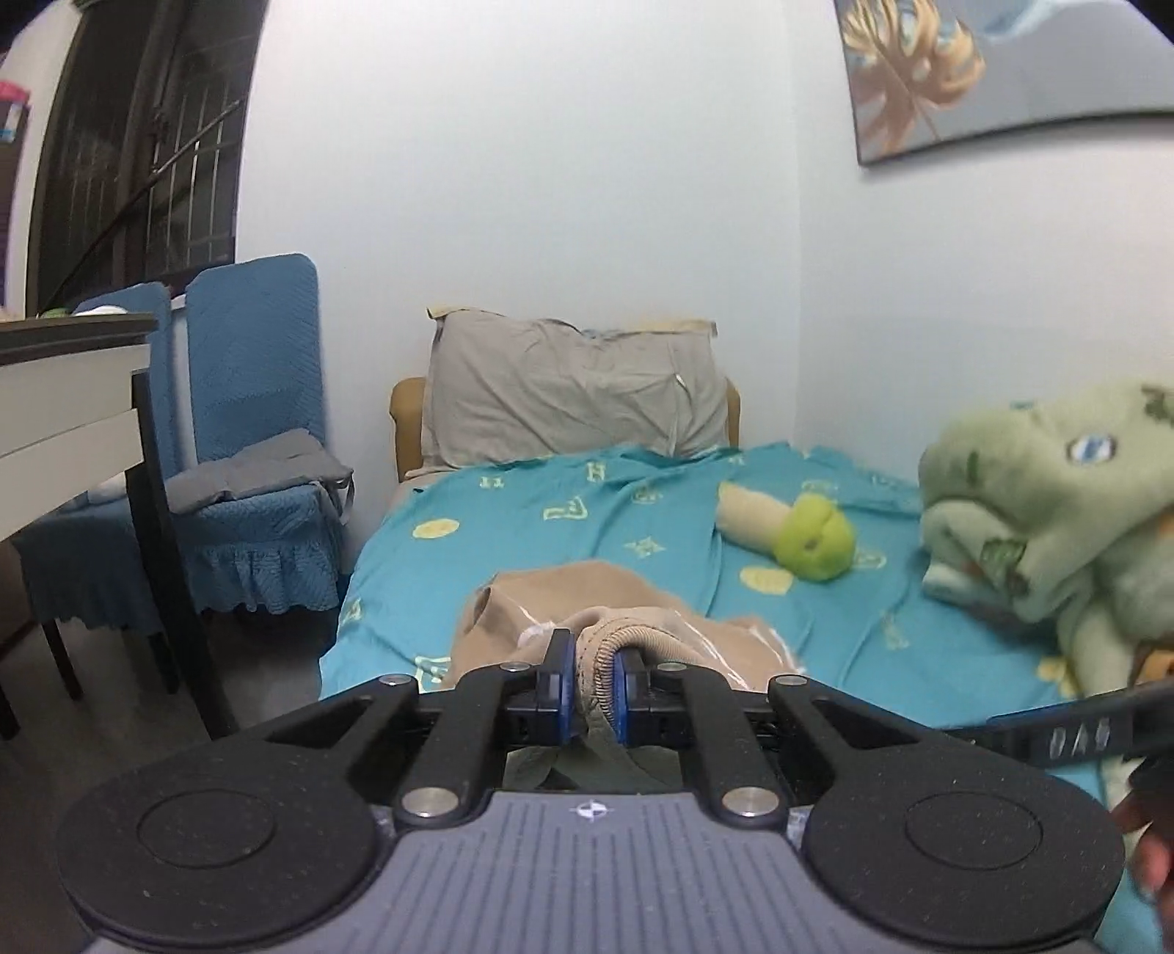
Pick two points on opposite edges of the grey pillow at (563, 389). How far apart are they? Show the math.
True size: about 68.2 cm
Opposite edges: (425, 389), (726, 389)
Size in the image = 726 - 425 = 301 px
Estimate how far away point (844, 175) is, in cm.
109.7
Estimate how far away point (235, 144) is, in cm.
95.8
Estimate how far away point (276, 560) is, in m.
0.905
